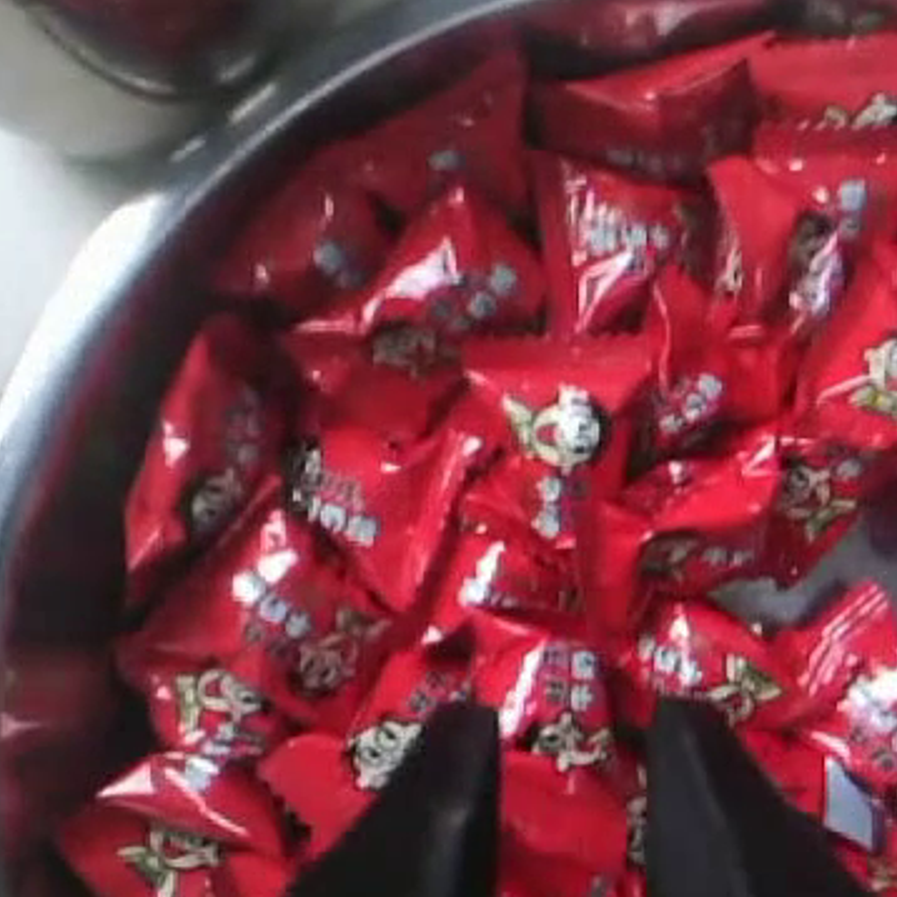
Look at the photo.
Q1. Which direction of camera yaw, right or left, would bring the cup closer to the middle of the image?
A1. Left

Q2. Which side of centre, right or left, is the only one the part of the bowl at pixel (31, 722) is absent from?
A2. Right

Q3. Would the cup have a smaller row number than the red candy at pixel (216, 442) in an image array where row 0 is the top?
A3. Yes

